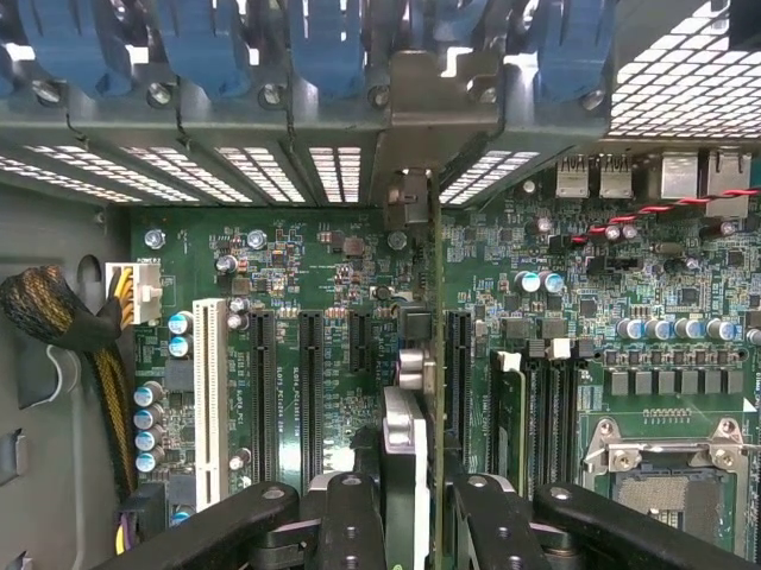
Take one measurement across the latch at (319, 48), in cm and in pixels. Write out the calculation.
True size ≈ 1.2 cm
Opposite edges: (292, 51), (362, 45)
Size in pixels = √((362 − 292)² + (51 − 45)²) = 70 px
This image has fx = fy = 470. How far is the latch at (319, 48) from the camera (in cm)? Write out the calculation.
Depth = focal length × true size / size in pixels = 470 × 1.2 / 70 = 8.1 cm
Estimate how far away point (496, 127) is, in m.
0.093
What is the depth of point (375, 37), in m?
0.087
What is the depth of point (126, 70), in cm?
8.3
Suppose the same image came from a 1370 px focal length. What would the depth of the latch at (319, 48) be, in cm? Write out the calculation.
Depth = focal length × true size / size in pixels = 1370 × 1.2 / 70 = 23.5 cm
